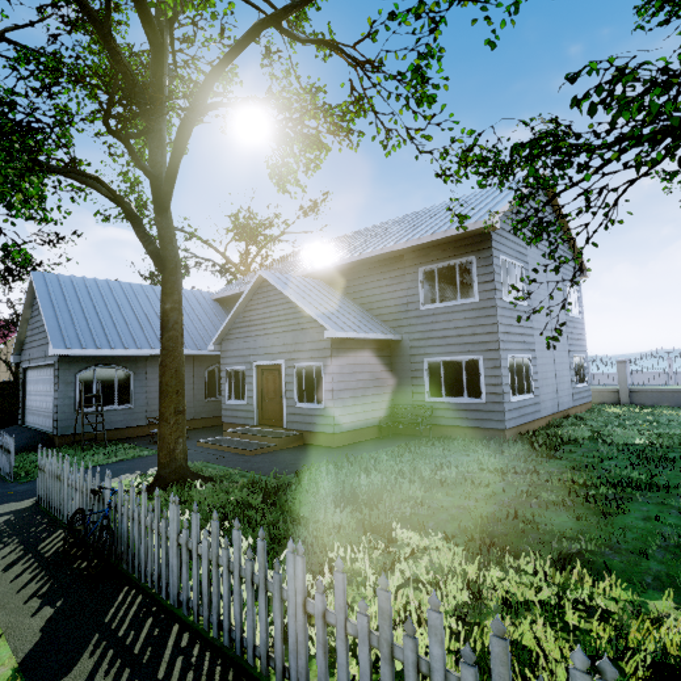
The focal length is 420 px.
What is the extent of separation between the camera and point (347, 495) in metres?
7.65

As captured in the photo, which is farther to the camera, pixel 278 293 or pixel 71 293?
pixel 71 293

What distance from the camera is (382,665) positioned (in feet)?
8.80

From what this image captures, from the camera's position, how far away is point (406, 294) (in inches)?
563

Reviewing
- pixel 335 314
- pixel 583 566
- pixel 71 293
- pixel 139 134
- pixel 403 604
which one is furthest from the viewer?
pixel 71 293

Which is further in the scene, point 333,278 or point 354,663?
point 333,278

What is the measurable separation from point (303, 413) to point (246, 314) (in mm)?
4632

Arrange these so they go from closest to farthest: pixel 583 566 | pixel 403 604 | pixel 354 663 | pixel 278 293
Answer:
pixel 354 663, pixel 403 604, pixel 583 566, pixel 278 293

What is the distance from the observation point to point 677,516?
612 cm

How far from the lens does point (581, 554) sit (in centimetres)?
503

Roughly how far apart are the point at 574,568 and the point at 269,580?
11.2 ft

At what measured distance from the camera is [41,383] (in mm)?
16262

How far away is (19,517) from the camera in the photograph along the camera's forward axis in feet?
24.8

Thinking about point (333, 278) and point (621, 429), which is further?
point (333, 278)

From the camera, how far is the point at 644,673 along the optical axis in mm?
3242

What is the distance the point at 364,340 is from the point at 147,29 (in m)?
9.57

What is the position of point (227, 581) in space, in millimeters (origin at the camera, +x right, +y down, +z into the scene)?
(-1029, 2193, 3855)

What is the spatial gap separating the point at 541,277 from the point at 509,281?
302 cm

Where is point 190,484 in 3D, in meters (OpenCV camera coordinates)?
(-3.14, 3.02, 8.83)

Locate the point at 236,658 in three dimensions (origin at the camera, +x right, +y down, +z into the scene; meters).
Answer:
(-0.90, 2.74, 3.68)

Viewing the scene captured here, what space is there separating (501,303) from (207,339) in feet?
40.6

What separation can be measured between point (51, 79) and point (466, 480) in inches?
556

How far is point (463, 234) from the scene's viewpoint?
12494 mm
